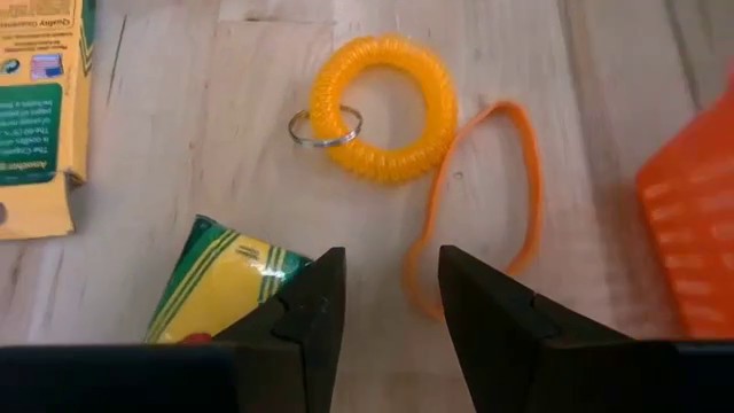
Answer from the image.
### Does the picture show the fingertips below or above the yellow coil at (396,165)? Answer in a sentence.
The fingertips appear below the yellow coil at (396,165) in the picture.

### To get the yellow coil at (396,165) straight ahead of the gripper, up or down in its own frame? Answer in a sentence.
For pointing at the yellow coil at (396,165), the required vertical shift in gripper coordinates is up.

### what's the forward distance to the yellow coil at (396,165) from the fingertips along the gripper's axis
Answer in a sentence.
The gripper's remaining advance to be level with the yellow coil at (396,165) is 2.2 cm.

